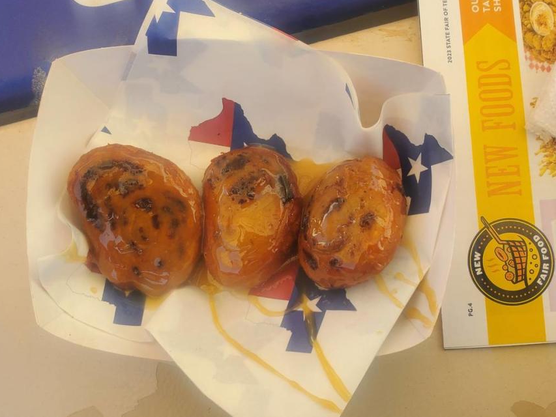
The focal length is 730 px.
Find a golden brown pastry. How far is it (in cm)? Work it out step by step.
Location: (137, 217)
Endpoints: (97, 148), (175, 286)
Size in the image = √((175 - 97)² + (286 - 148)²) = 159 px
Real size ≈ 6.8 cm
Depth = focal length × real size / size in the image = 730 × 6.8 / 159 = 31.2 cm
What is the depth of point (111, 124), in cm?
33.8
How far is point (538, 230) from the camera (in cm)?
36.0
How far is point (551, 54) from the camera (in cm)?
36.4
